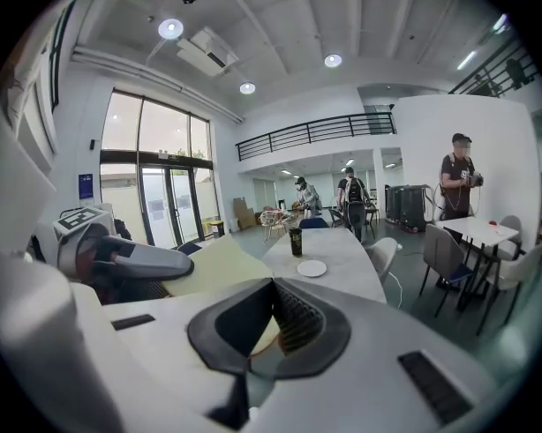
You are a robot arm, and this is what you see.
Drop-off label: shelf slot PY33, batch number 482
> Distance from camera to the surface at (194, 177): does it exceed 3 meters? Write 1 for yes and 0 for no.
1
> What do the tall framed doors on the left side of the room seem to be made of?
Glass with dark frames
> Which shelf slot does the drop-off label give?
PY33
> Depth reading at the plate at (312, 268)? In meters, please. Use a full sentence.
Along the camera's viewing axis, the plate at (312, 268) is 0.7 meters out.
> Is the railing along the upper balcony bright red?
No, the balcony railing is black.
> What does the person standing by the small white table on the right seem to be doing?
They are standing and handling something in their hands, with a pale cable hanging near them.
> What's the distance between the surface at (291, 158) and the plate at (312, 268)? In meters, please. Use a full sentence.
Taking depth into account, the surface at (291, 158) and the plate at (312, 268) are 4.5 meters apart.
